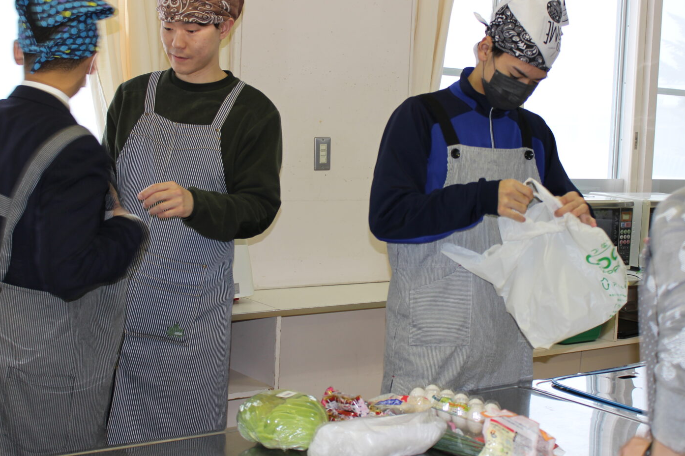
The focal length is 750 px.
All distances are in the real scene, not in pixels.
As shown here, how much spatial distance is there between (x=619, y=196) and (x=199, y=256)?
97.4 inches

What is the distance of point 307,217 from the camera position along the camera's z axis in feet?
9.93

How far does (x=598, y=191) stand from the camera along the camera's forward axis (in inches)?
165

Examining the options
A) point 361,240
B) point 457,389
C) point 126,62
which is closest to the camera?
point 457,389

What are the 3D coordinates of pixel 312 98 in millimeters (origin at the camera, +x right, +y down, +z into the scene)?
(-119, -517, 2954)

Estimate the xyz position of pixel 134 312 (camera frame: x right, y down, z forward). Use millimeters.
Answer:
(-471, 190, 1702)

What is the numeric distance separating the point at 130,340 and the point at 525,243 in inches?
35.8

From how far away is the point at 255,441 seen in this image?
1.19m

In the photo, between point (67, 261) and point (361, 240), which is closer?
point (67, 261)

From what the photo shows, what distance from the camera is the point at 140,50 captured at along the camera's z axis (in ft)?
8.68

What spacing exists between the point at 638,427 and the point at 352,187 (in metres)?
1.90

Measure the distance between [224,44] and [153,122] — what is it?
101cm

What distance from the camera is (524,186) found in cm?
157

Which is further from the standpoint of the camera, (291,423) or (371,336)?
(371,336)

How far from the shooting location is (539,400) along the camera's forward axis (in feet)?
4.92

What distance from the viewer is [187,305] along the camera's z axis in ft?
5.63

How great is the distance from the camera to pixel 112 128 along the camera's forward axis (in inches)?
71.7

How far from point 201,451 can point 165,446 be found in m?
0.06

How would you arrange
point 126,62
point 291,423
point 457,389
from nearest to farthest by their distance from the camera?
point 291,423
point 457,389
point 126,62

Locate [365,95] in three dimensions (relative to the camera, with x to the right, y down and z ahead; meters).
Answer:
(0.09, -0.55, 3.05)

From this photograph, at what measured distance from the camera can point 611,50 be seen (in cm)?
423

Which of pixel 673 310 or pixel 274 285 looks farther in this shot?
pixel 274 285

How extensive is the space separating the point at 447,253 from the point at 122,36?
159 centimetres
